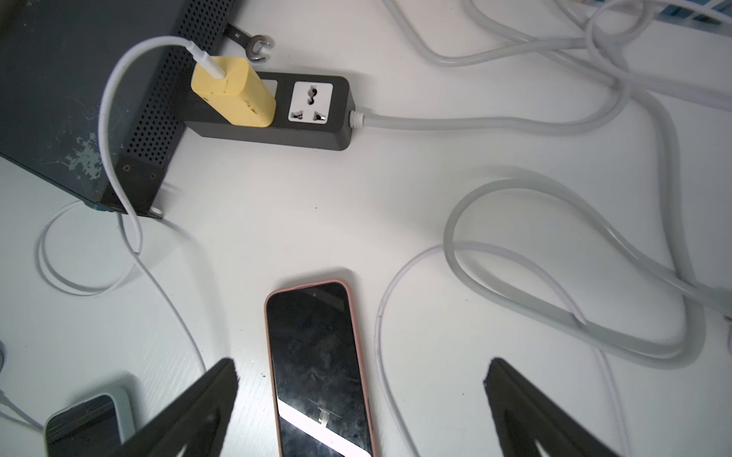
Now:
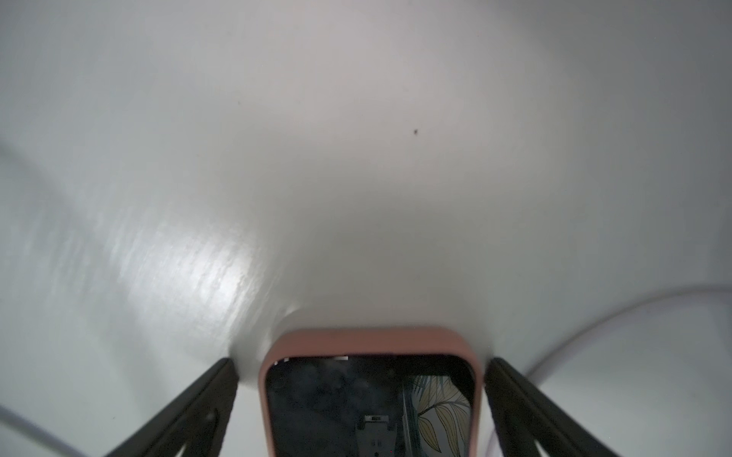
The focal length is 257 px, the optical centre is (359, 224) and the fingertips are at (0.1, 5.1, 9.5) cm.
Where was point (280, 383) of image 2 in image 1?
[272, 306]
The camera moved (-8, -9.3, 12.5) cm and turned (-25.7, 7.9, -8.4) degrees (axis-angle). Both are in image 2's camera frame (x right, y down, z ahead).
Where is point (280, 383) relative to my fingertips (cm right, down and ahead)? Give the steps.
Match in image 1: (272, 306)
Lens distortion: small
With the camera's turn undone = (272, 306) rotated by (25.7, -7.9, 8.4) degrees = (230, 173)
Shift in y = 173 - 383 = -210 px
Pixels from centre = 173 - 224 = -51 px
Depth = (focal length × move down - pixels from centre × move ahead) / shift = (257 × (-9.3) - (-51) × 12.5) / (-210) = (-2390.1 - (-637.5)) / (-210) = -1752.6 / (-210) = 8.3 cm
Right of the camera ≈ -2.6 cm
Down from the camera ≈ 4.8 cm
From the fingertips = (right, down, depth) - fingertips = (-2.6, 4.8, 8.3) - (0.1, 5.1, 9.5) = (-2.7, -0.3, -1.2) cm
Between the fingers? maybe
